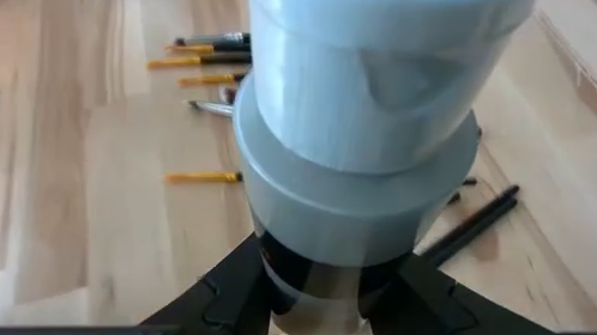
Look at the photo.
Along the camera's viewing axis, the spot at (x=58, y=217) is 210 mm out.
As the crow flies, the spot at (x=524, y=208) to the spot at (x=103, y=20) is 310 mm.
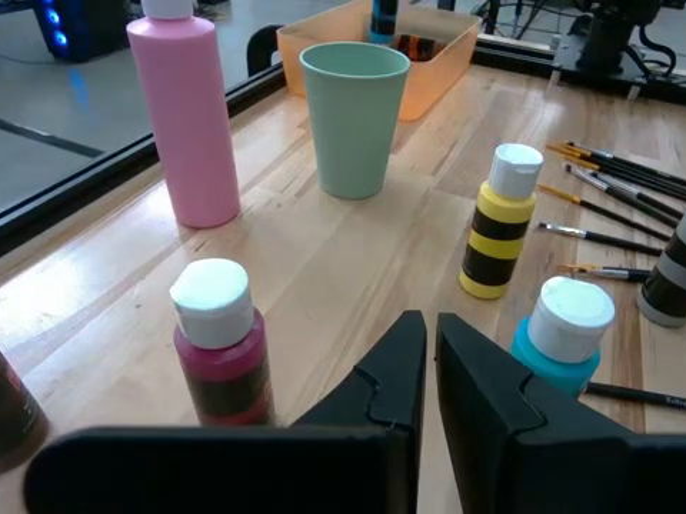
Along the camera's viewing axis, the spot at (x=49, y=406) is 241 mm out.
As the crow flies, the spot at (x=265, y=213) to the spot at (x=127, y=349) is 151 mm.
